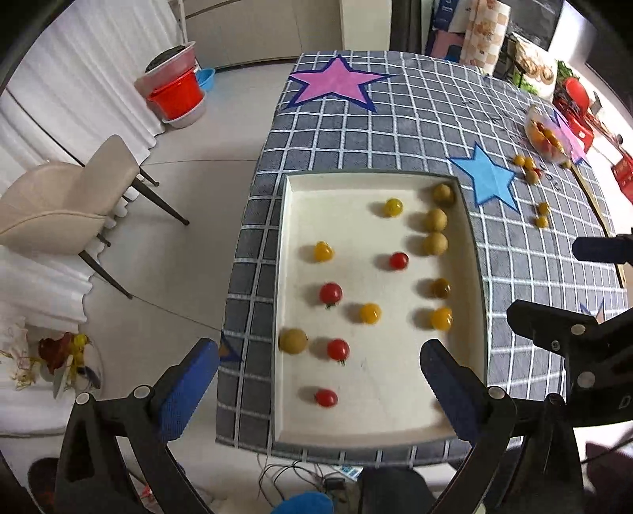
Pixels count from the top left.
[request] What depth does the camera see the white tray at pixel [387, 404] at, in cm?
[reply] The camera is separated from the white tray at pixel [387, 404] by 21.5 cm.
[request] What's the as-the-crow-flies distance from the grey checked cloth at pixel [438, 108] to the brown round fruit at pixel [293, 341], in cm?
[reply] The direct distance between the grey checked cloth at pixel [438, 108] and the brown round fruit at pixel [293, 341] works out to 44.7 cm.
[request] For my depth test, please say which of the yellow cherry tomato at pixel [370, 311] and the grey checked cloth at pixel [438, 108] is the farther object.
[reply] Between the yellow cherry tomato at pixel [370, 311] and the grey checked cloth at pixel [438, 108], the object deeper in the scene is the grey checked cloth.
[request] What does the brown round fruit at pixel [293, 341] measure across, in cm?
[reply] From the image, the width of the brown round fruit at pixel [293, 341] is estimated at 2.7 cm.
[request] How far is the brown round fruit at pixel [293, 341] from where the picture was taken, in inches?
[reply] The z-distance from the camera to the brown round fruit at pixel [293, 341] is 8.8 in.
